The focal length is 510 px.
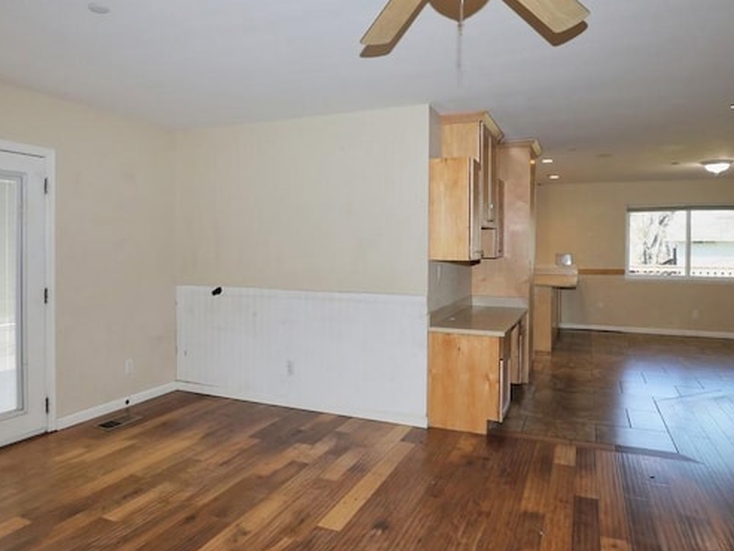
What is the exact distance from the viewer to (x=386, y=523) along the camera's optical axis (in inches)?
101

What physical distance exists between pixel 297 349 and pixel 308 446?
3.34ft

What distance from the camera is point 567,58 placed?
9.59ft

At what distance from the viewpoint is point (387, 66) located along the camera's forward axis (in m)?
3.06

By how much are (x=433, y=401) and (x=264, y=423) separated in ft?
4.40

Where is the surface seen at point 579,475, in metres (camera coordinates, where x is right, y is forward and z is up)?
(1.29, 3.10, -1.21)

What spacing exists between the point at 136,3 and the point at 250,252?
2512 mm

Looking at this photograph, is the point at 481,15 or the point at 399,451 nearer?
the point at 481,15

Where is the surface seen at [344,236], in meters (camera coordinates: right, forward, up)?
(-0.19, 4.20, 0.33)

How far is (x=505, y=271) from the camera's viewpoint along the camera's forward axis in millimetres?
5320

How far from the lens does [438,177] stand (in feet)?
12.7

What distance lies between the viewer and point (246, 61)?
3007 mm

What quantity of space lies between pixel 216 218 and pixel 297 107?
4.45 feet

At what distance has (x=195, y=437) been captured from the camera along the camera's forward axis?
369cm

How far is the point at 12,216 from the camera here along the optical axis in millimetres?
3508

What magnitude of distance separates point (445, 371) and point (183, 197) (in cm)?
292

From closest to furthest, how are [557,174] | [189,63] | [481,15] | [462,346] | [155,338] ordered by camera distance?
[481,15], [189,63], [462,346], [155,338], [557,174]

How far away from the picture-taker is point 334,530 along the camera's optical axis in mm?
2484

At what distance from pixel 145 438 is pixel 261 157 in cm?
246

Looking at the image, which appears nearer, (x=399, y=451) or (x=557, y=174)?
(x=399, y=451)

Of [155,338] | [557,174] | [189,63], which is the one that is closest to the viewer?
[189,63]

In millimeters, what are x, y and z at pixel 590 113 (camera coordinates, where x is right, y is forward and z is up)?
(1778, 4072, 1287)

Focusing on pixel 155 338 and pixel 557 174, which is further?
pixel 557 174
